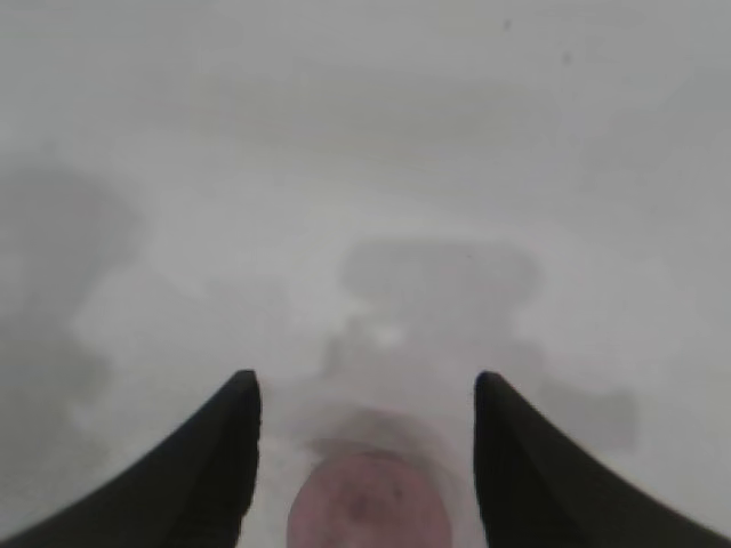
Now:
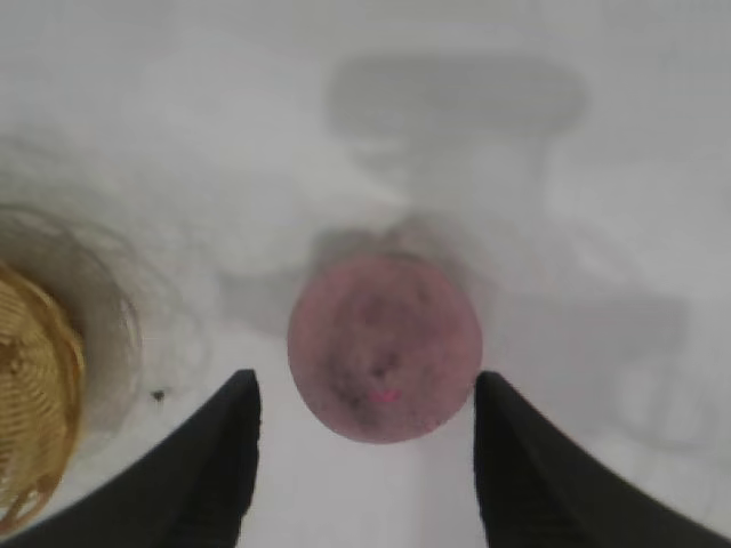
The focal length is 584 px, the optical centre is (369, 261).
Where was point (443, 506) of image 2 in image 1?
out of view
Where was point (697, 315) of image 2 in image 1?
hidden
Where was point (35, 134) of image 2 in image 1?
[80, 362]
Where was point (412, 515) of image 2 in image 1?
out of view
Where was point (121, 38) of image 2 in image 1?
[158, 286]
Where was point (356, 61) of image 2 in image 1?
[340, 299]
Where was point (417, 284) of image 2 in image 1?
[395, 482]
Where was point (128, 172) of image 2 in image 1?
[154, 392]
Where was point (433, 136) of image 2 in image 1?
[402, 355]
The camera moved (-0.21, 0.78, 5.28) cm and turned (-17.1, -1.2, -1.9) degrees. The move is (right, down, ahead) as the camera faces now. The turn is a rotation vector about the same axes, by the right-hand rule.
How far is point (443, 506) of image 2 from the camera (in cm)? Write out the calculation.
In image 1: out of view, so can't triangulate
Depth by eye ≈ 21.4 cm
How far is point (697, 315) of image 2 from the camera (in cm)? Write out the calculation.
In image 1: hidden, so can't triangulate
Depth by eye ≈ 19.0 cm
